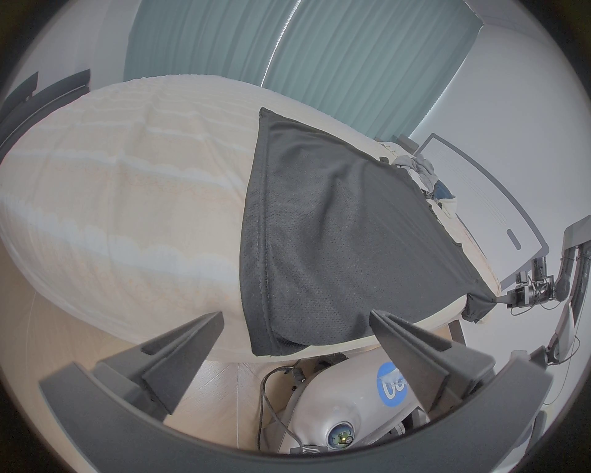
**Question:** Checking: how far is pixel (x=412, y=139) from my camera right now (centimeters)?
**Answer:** Its depth is about 138.5 centimeters.

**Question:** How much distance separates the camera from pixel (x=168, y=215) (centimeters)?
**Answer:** About 8.6 centimeters from the camera.

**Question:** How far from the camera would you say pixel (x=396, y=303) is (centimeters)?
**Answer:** Close to 13.6 centimeters.

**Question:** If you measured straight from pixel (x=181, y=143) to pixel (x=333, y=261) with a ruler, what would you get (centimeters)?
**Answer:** They're about 19.1 centimeters apart.

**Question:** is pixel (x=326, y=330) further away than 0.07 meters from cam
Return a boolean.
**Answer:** true

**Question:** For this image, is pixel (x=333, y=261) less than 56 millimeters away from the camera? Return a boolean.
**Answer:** false

